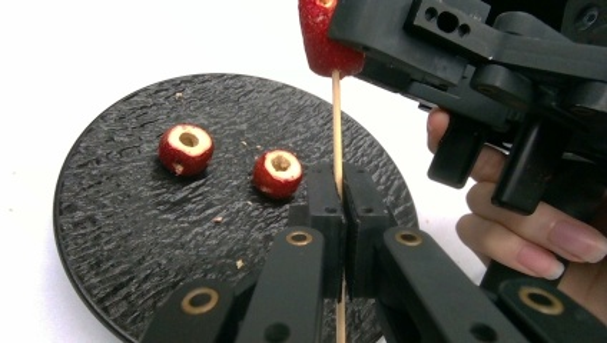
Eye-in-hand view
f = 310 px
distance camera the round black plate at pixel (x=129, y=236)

0.149 m

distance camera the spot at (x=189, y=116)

0.211 m

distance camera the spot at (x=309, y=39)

0.085 m

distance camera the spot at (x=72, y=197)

0.145 m

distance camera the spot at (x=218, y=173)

0.197 m

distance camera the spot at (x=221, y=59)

0.290 m

